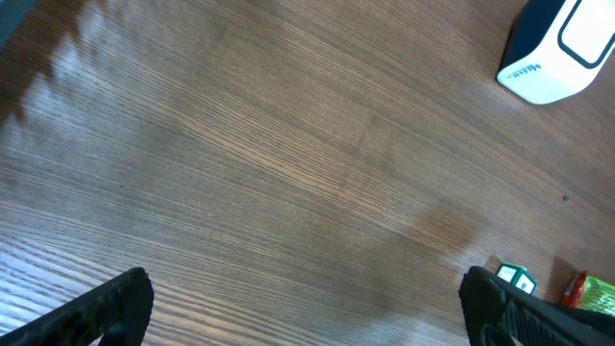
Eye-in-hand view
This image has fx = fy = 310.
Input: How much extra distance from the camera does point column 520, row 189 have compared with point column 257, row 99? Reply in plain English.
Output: The gap is 10.5cm.
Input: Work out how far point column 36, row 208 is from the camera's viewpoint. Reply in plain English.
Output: Roughly 22.8cm.
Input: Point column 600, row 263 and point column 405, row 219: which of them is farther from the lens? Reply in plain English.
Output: Probably point column 600, row 263.
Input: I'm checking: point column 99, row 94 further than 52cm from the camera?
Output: no
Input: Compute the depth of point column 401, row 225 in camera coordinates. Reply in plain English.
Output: Point column 401, row 225 sits about 33.0cm away.
